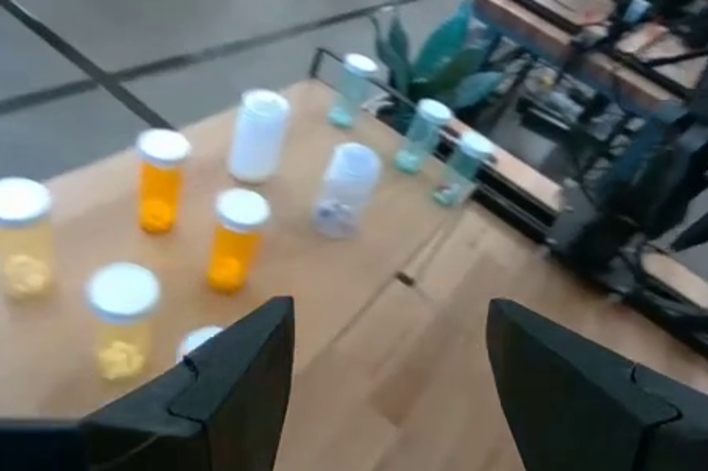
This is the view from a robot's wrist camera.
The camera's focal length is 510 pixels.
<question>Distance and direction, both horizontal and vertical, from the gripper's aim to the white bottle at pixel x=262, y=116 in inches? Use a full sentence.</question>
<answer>Depth aside, aligning with the white bottle at pixel x=262, y=116 needs a move of 2.9 in to the left and 0.6 in up.</answer>
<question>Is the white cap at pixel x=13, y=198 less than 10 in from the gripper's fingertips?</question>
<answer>Yes</answer>
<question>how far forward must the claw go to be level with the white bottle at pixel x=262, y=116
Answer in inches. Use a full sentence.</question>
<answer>The axial distance from the jaws to the white bottle at pixel x=262, y=116 is 9.9 in.</answer>
